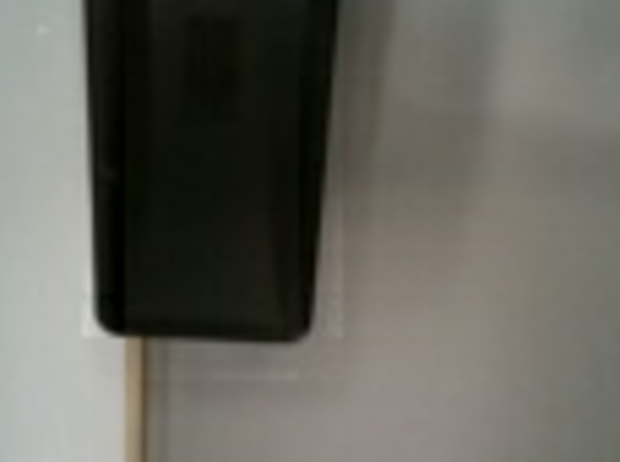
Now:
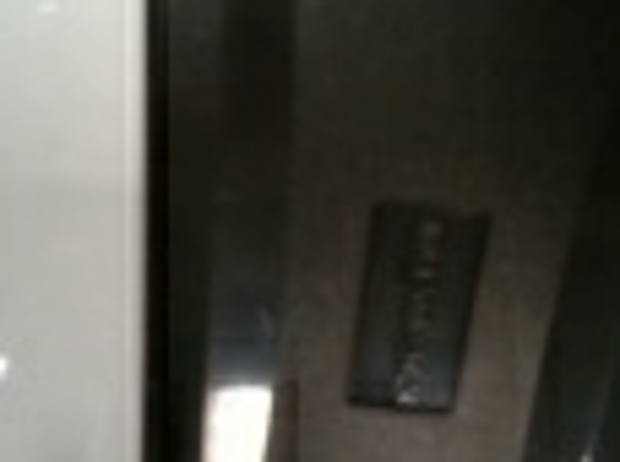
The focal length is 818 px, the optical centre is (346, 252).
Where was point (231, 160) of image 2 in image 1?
[122, 1]
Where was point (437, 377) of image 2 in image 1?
[225, 105]
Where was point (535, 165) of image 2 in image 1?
out of view
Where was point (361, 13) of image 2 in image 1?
out of view
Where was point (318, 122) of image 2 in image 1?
out of view
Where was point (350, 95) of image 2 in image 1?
out of view
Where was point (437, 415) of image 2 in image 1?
[228, 126]
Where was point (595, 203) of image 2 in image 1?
[279, 15]
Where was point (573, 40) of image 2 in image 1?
out of view
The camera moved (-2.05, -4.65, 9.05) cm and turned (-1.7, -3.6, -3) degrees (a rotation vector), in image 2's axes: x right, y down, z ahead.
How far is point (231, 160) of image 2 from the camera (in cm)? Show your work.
In image 1: (122, 1)
Lens distortion: small
Without the rotation = (122, 1) rotated by (1.7, 3.6, 3) degrees = (188, -32)
Disparity in y = -32 − 160 = -192 px
Pixels from centre = -32 − 252 = -284 px
Depth = (focal length × move down − pixels from centre × move ahead) ÷ disparity = (818 × (-4.65) − (-284) × 9.05) ÷ (-192) = (-3803.7 − (-2570.2)) ÷ (-192) = -1233.5 ÷ (-192) = 6.4 cm
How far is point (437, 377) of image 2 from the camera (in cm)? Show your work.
In image 1: (225, 105)
Lens distortion: small
Without the rotation = (225, 105) rotated by (1.7, 3.6, 3) degrees = (285, 76)
Disparity in y = 76 − 377 = -301 px
Pixels from centre = 76 − 252 = -176 px
Depth = (focal length × move down − pixels from centre × move ahead) ÷ disparity = (818 × (-4.65) − (-176) × 9.05) ÷ (-301) = (-3803.7 − (-1592.8)) ÷ (-301) = -2210.9 ÷ (-301) = 7.3 cm
